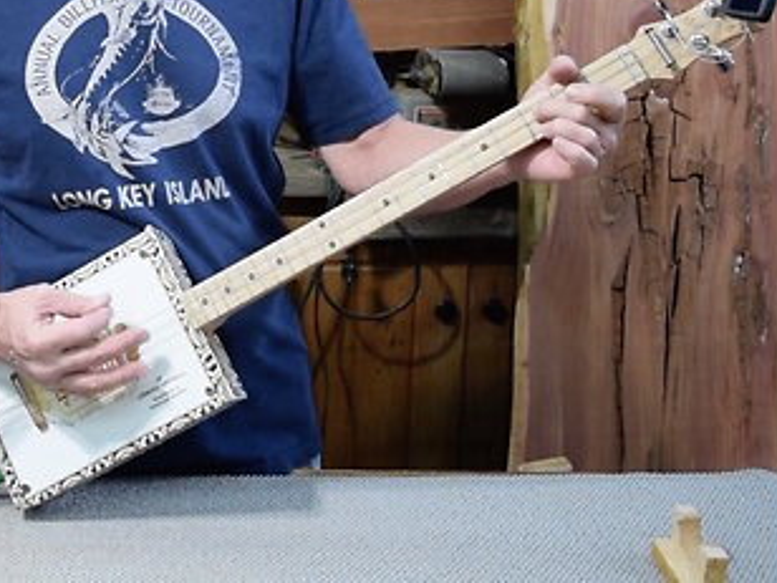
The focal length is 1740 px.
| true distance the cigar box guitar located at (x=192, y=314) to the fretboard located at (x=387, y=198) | 22 centimeters |
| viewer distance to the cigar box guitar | 167 centimeters |
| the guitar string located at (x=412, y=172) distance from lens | 166 centimeters |
